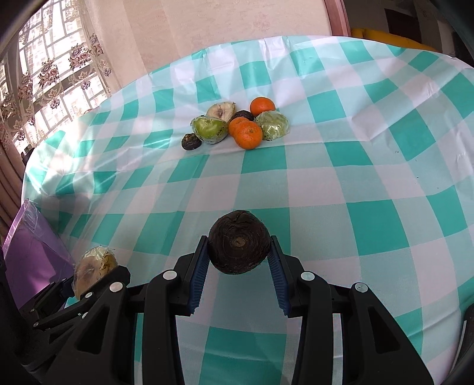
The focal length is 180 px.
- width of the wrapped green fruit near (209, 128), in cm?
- I'd say 4.1 cm.
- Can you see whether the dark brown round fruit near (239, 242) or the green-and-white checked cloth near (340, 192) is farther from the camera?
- The more distant is the green-and-white checked cloth.
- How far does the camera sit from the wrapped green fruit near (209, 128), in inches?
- It's roughly 10.6 in from the lens.
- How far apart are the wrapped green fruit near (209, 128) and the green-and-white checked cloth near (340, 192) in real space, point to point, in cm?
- They're about 20.8 cm apart.
